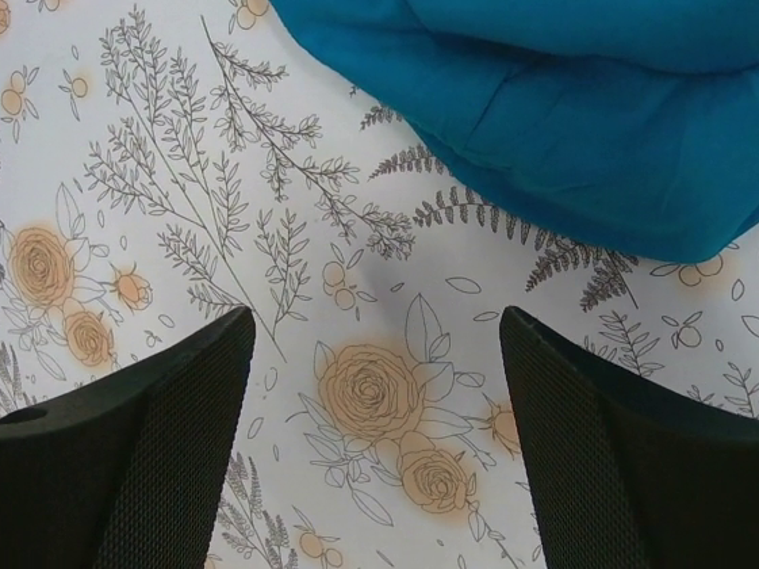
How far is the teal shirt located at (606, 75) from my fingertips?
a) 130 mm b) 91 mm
b) 91 mm
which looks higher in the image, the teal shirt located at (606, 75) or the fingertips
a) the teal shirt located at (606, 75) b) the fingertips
a) the teal shirt located at (606, 75)
